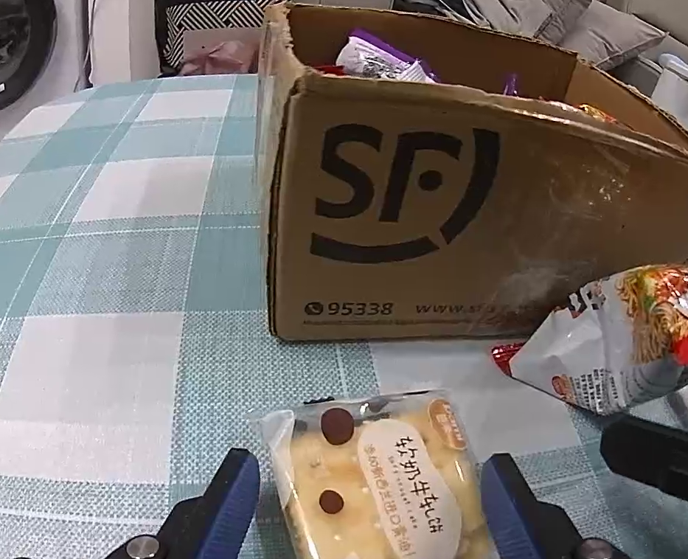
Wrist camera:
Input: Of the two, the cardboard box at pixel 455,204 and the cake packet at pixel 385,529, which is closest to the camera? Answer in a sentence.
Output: Between the cardboard box at pixel 455,204 and the cake packet at pixel 385,529, the one more in the foreground is the cake packet.
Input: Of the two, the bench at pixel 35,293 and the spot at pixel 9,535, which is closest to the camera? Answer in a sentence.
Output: Between the bench at pixel 35,293 and the spot at pixel 9,535, the one more in the foreground is the spot at pixel 9,535.
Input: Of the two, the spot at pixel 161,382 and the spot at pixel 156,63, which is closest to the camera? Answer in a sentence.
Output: Between the spot at pixel 161,382 and the spot at pixel 156,63, the one more in the foreground is the spot at pixel 161,382.
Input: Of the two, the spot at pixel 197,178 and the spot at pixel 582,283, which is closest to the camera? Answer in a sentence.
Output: Between the spot at pixel 197,178 and the spot at pixel 582,283, the one more in the foreground is the spot at pixel 582,283.
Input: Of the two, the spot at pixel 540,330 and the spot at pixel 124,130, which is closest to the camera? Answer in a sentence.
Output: Between the spot at pixel 540,330 and the spot at pixel 124,130, the one more in the foreground is the spot at pixel 540,330.
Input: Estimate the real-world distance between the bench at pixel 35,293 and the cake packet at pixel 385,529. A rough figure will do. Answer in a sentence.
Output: Measured point to point, the bench at pixel 35,293 and the cake packet at pixel 385,529 are 9 inches apart.
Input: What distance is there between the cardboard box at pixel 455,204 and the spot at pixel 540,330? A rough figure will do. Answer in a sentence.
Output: The 3D distance between the cardboard box at pixel 455,204 and the spot at pixel 540,330 comes to 3 inches.
